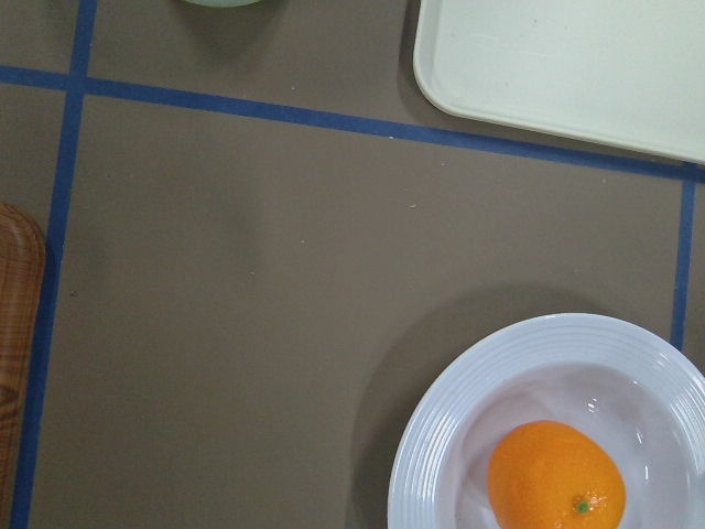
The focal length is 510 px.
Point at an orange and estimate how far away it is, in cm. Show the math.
Location: (552, 479)
Endpoints: (488, 474), (619, 474)
Size in the image = 619 - 488 = 131 px
Physical size: about 7.1 cm
Distance = focal length * physical size / size in the image = 510 * 7.1 / 131 = 27.6 cm
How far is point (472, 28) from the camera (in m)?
0.33
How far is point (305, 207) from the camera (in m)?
0.32
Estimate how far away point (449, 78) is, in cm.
32.8
